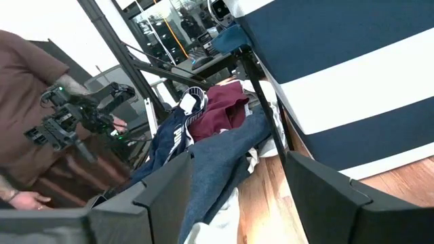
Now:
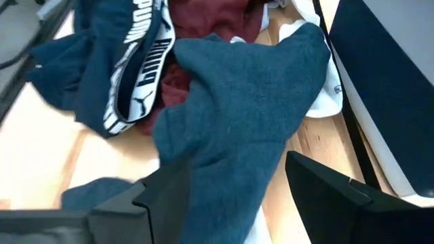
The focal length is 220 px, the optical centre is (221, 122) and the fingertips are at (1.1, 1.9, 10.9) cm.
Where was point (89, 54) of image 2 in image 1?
[153, 165]
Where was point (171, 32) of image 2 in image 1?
[191, 140]
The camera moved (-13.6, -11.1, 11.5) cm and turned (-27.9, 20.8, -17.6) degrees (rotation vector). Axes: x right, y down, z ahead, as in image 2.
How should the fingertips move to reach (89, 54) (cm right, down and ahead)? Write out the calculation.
In image 1: (153, 165)
Lens distortion: small
With the camera's turn undone = (153, 165) rotated by (27.9, -20.8, 17.6) degrees = (47, 8)
Disparity in y = 8 - 54 = -46 px
Pixels from centre = 8 - 122 = -114 px
Depth = (focal length * move down - pixels from centre * move ahead) / disparity = (220 * (-11.1) - (-114) * 11.5) / (-46) = (-2442 - (-1311)) / (-46) = -1131 / (-46) = 24.6 cm
Right of the camera: about -15.0 cm
Down from the camera: about -7.7 cm
Offset = (right, down, depth) - fingertips = (-15.0, -7.7, 24.6) - (1.1, 1.9, 10.9) = (-16.1, -9.6, 13.7) cm
Between the fingers? no
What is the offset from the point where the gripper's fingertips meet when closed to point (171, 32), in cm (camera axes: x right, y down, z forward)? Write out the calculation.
In image 1: (191, 140)
Lens distortion: small
With the camera's turn undone = (191, 140) rotated by (27.9, -20.8, 17.6) degrees = (107, -5)
Disparity in x = 107 - 171 = -64 px
Pixels from centre = 107 - 221 = -114 px
Depth = (focal length * move right - pixels from centre * move ahead) / disparity = (220 * (-13.6) - (-114) * 11.5) / (-64) = (-2992 - (-1311)) / (-64) = -1681 / (-64) = 26.3 cm
Right of the camera: about -6.1 cm
Down from the camera: about -10.9 cm
Offset = (right, down, depth) - fingertips = (-6.1, -10.9, 26.3) - (1.1, 1.9, 10.9) = (-7.2, -12.8, 15.4) cm
Between the fingers? no
